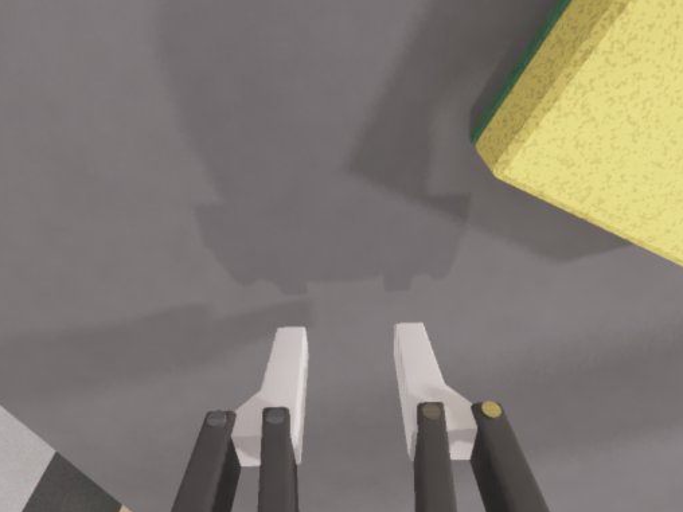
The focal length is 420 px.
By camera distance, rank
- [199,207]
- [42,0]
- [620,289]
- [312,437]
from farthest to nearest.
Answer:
[312,437], [620,289], [199,207], [42,0]

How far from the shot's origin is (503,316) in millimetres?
169

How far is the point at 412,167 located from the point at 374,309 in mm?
61

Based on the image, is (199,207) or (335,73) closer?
(335,73)

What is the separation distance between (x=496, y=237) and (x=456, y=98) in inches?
2.03

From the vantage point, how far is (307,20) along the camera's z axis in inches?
4.24

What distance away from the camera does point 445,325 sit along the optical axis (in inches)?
6.76

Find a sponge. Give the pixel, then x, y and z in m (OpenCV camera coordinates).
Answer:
(600,118), at (0.059, -0.031, 0.097)

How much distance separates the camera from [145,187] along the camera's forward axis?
13.4cm

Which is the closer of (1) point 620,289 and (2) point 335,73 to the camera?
(2) point 335,73

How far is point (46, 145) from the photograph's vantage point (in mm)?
126

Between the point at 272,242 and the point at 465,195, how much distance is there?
0.067 m

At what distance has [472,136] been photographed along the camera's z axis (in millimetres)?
122

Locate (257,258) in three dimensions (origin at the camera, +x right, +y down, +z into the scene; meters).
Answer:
(-0.030, 0.001, 0.151)

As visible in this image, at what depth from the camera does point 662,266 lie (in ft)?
0.509

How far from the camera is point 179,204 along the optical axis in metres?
0.138

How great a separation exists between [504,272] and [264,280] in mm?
89

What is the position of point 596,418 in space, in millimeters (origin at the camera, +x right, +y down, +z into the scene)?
(128, 82, 211)
